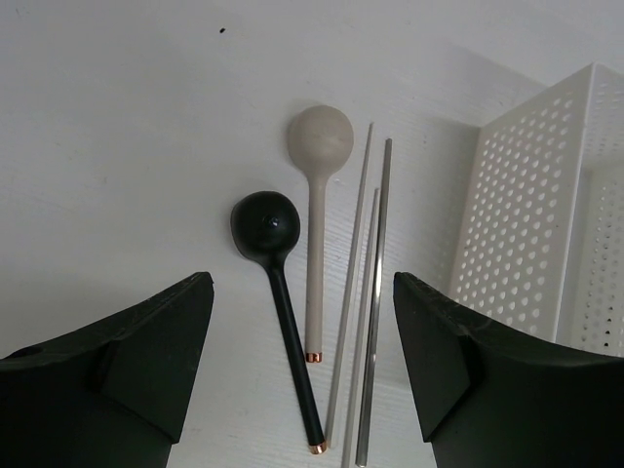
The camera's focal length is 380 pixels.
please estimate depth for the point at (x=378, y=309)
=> Around 10.8 in
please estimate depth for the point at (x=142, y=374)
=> Around 3.6 in
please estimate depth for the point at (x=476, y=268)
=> Around 10.4 in
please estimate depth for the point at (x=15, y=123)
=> Around 9.1 in
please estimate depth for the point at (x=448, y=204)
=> Around 11.8 in
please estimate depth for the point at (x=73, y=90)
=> Around 9.5 in
